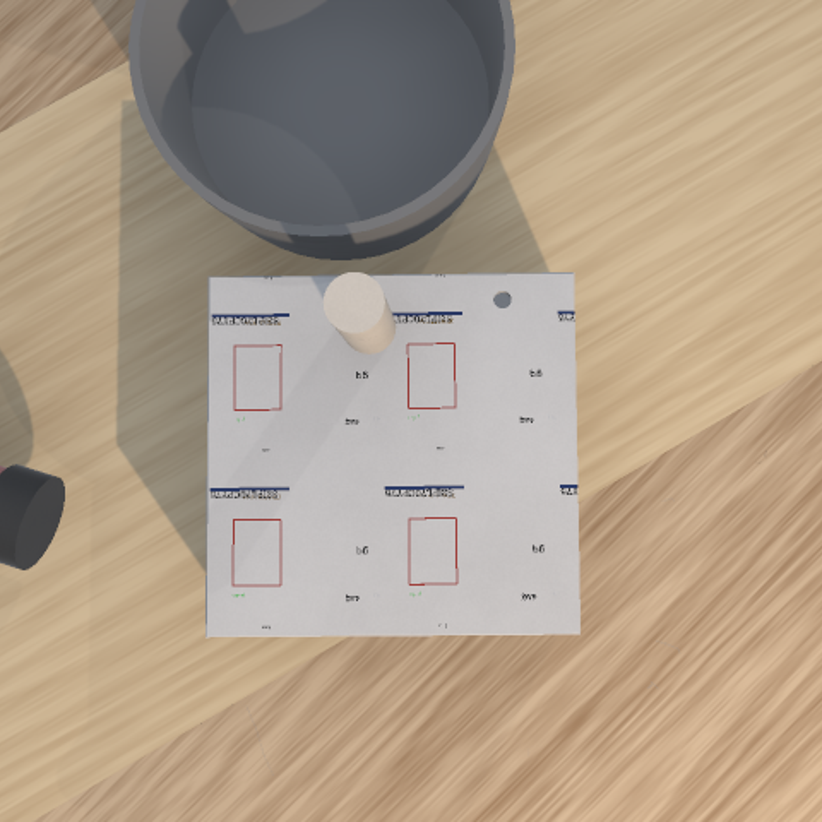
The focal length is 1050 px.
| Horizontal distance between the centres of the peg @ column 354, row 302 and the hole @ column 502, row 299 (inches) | 1.6 inches |
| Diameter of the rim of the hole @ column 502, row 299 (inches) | 0.2 inches |
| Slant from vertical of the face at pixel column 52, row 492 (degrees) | 0 deg |
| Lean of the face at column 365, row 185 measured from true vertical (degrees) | 90 deg |
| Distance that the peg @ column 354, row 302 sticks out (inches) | 1.7 inches |
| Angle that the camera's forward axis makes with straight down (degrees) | 5 deg |
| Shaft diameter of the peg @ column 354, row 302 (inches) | 0.6 inches |
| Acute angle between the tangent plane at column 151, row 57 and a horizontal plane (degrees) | 86 deg |
